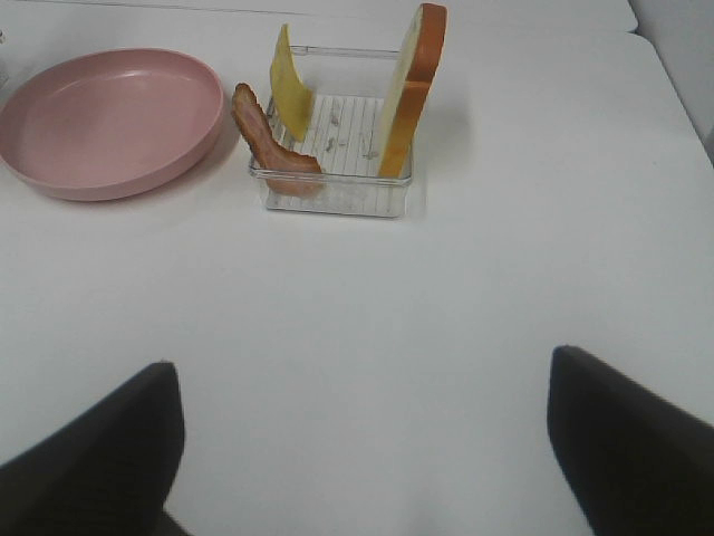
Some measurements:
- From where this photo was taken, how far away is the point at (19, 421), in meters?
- About 0.364 m.
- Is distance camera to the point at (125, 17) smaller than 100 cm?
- Yes
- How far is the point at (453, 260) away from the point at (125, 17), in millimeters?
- Just about 518 mm.
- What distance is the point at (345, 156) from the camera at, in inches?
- Depth: 20.9 in.
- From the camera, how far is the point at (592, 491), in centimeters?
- The camera is 10.3 cm from the point at (592, 491).
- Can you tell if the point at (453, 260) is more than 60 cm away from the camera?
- No
